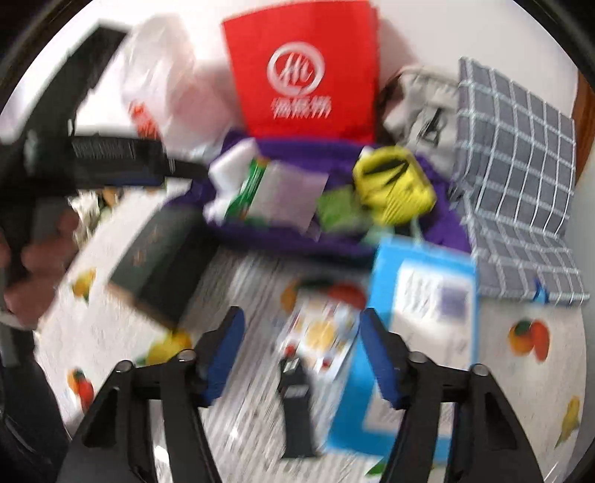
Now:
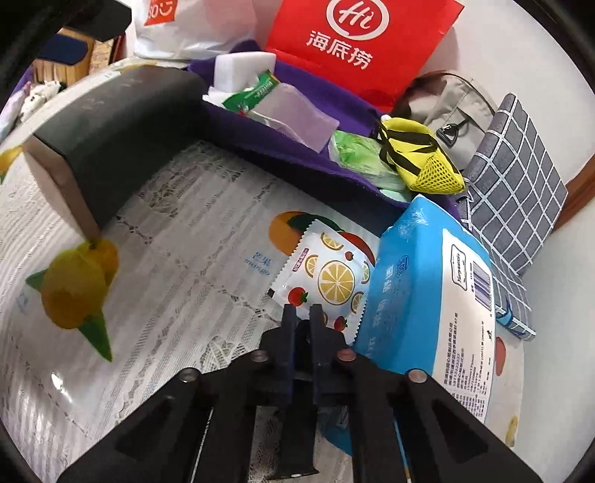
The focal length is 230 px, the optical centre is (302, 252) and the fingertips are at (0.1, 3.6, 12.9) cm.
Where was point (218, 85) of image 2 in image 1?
[219, 193]
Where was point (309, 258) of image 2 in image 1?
[298, 322]
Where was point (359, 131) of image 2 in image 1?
[345, 176]
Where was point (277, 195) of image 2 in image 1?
[284, 269]
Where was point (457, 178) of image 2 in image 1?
[422, 196]
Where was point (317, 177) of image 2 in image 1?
[302, 252]
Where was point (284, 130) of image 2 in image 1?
[277, 216]
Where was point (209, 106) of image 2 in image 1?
[214, 228]
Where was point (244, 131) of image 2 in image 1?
[244, 236]
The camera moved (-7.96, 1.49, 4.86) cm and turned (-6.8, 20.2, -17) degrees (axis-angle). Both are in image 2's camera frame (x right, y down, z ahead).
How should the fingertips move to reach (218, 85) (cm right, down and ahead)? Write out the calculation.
In image 1: (219, 193)
Lens distortion: too large to triangulate
Depth ≈ 19.2 cm
Right of the camera ≈ -9.4 cm
Down from the camera ≈ -18.6 cm
Offset = (right, down, depth) − fingertips = (-9.4, -18.6, 19.2) − (0.1, 3.6, 12.9) = (-9.5, -22.2, 6.3) cm
Between the fingers? no
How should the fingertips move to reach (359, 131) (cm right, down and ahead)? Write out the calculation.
In image 1: (345, 176)
Lens distortion: noticeable, but triangulation still works here
Corrected for the turn = (345, 176) rotated by (6.8, -20.2, 17) degrees = (289, 151)
Parallax in x = 289 − 359 = -70 px
Pixels from centre = 289 − 302 = -13 px
Depth = (focal length × move right − pixels from centre × move ahead) ÷ parallax = (230 × (-7.96) − (-13) × 4.86) ÷ (-70) = (-1830.8 − (-63.18)) ÷ (-70) = -1767.62 ÷ (-70) = 25.3 cm
Right of the camera ≈ 7.1 cm
Down from the camera ≈ -15.2 cm
Offset = (right, down, depth) − fingertips = (7.1, -15.2, 25.3) − (0.1, 3.6, 12.9) = (7.0, -18.8, 12.4) cm
Between the fingers? no
